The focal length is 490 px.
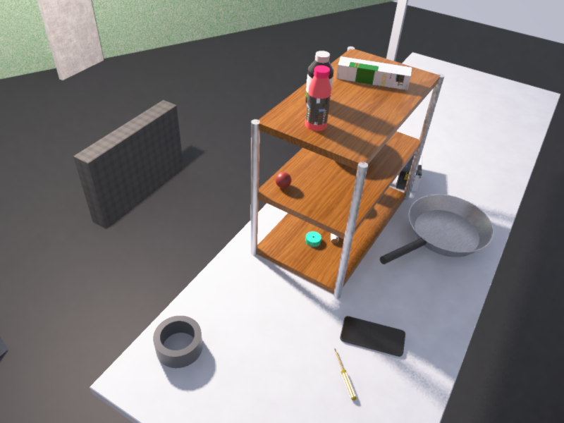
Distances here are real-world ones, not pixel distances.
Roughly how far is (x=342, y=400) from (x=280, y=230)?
1.660ft

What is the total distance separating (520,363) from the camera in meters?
2.195

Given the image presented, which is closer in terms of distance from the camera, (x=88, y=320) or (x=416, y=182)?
(x=416, y=182)

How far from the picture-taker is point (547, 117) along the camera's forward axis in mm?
1952

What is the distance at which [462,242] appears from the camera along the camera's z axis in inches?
55.57

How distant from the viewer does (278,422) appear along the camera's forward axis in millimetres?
1012

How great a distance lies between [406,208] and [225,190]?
5.310 ft

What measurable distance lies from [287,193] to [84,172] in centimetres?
159.6

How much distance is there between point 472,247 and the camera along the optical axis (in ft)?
4.590

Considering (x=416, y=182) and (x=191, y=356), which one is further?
(x=416, y=182)

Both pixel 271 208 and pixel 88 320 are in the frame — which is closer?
pixel 271 208

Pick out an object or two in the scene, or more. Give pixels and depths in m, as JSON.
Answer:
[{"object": "screwdriver", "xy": [347, 381], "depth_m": 1.073}, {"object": "box", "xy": [374, 73], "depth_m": 1.193}, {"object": "phone", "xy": [373, 335], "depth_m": 1.165}, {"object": "pan", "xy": [445, 227], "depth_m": 1.456}]

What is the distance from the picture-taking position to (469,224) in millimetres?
1469

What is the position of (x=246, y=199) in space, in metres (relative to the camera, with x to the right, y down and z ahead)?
(-0.210, -0.069, 2.909)

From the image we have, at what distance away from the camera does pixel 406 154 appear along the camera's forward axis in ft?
4.430

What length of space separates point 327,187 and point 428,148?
687 mm

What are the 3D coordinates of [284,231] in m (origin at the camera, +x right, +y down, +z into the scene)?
(0.007, 0.057, 1.392)

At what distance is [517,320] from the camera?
2365 millimetres
